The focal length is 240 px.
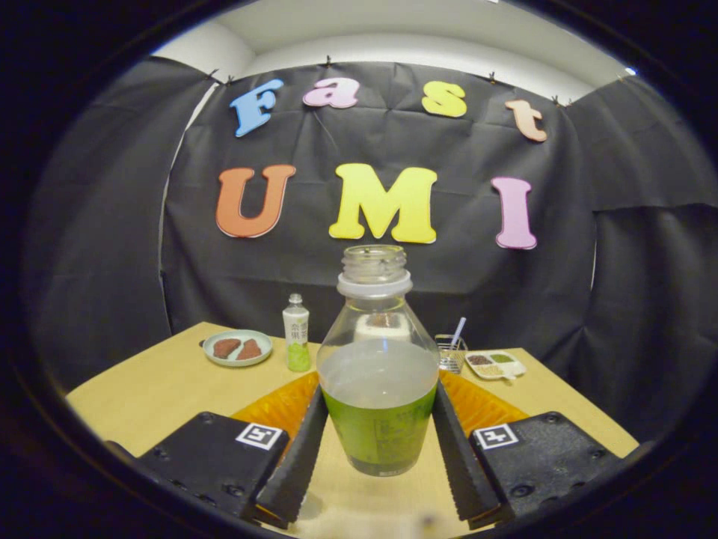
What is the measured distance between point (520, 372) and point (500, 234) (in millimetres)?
499

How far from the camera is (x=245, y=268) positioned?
0.751 meters

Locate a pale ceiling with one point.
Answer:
(422, 30)

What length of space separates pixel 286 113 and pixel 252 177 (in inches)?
13.37

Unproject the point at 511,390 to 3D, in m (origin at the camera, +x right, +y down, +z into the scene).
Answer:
(0.347, 0.324, 0.405)

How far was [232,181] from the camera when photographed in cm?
74.3

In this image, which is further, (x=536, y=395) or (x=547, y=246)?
(x=547, y=246)

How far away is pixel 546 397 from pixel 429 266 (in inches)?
21.74

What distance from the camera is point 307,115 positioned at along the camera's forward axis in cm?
71.9

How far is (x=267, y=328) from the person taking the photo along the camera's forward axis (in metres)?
0.758

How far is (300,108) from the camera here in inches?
28.30

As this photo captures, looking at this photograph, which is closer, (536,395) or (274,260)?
(536,395)

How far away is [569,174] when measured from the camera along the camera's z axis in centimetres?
61.3

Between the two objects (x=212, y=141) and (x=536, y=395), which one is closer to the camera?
(x=536, y=395)

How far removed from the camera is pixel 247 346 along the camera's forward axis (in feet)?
1.933

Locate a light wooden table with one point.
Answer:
(152, 388)

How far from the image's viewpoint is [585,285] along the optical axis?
24.48 inches

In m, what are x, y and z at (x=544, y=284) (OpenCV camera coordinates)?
(0.654, 0.059, 0.670)

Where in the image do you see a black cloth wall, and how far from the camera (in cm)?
(451, 275), 71.1 cm

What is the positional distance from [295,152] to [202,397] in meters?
0.859
